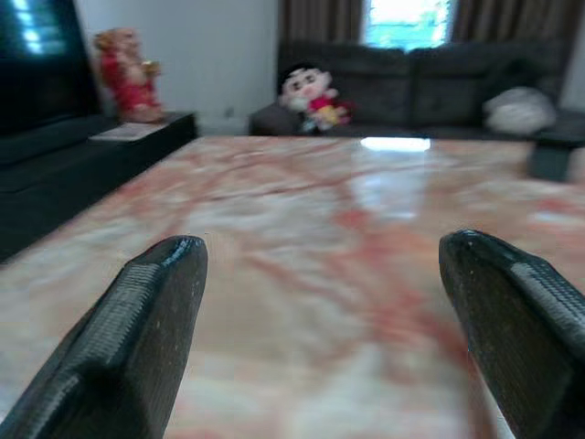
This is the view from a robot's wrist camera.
distant one of pixel column 138, row 192, pixel column 511, row 360:
Pixel column 138, row 192.
distant one of pixel column 248, row 318, pixel column 272, row 192:
Pixel column 272, row 192.
distant one of pixel column 522, row 273, pixel column 318, row 306:
Pixel column 318, row 306.
depth of pixel column 249, row 151:
30.4 inches.
distance pixel column 318, row 306 to pixel column 138, row 192:
14.8 inches.
